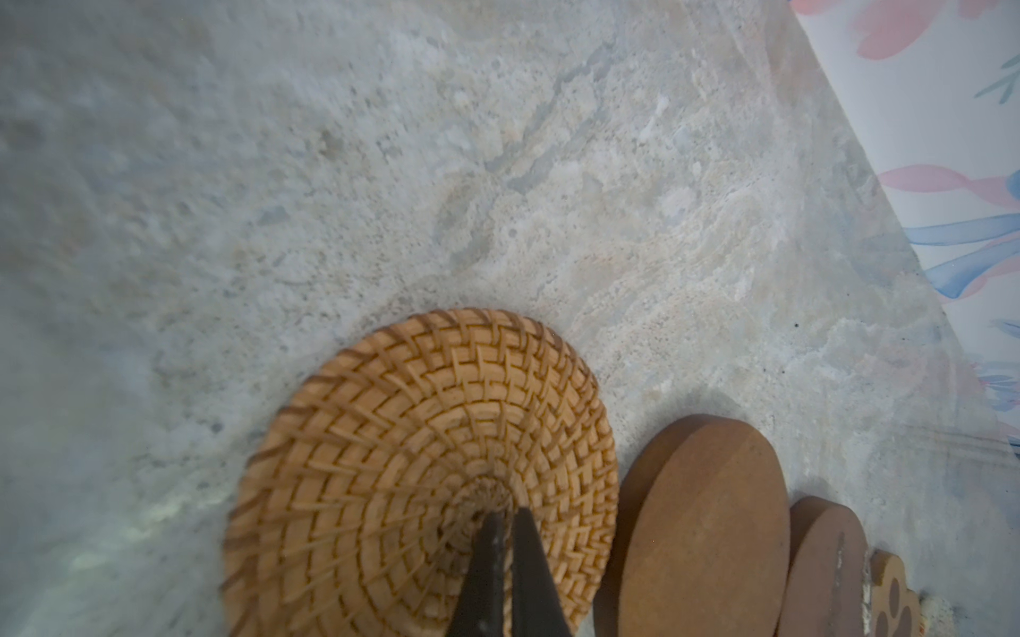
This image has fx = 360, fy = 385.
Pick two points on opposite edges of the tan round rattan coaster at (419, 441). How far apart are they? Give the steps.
Real size ≈ 9.8 cm
Opposite edges: (246, 472), (617, 472)
Size in pixels = 617 - 246 = 371 px
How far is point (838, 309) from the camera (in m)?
0.208
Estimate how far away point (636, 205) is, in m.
0.127
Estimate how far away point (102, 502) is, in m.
0.063
